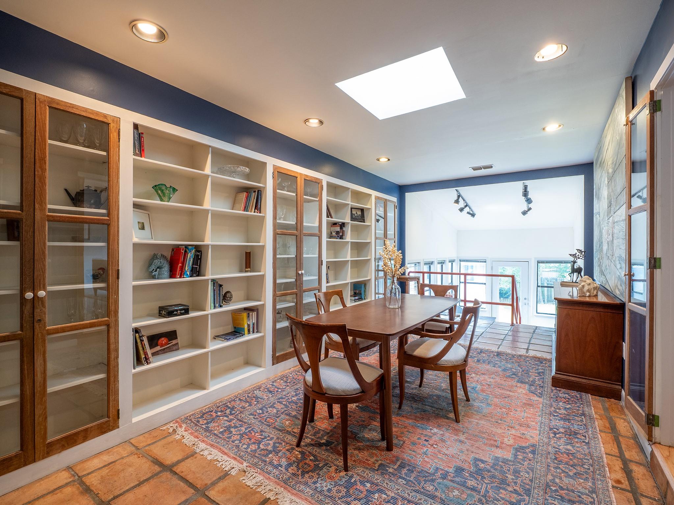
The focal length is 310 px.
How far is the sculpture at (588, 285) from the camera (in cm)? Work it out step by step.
Opposite edges: (577, 287), (599, 286)
Physical size ≈ 21.6 cm
Apparent size = sqrt((599 - 577)^2 + (287 - 286)^2) = 22 px
Distance = focal length * physical size / apparent size = 310 * 21.6 / 22 = 304.4 cm
